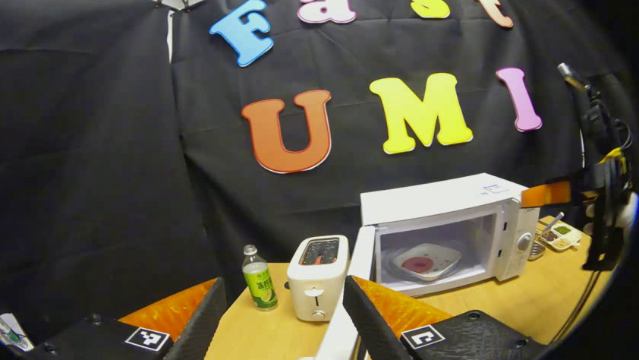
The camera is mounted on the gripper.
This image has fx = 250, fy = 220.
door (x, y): (337, 346)
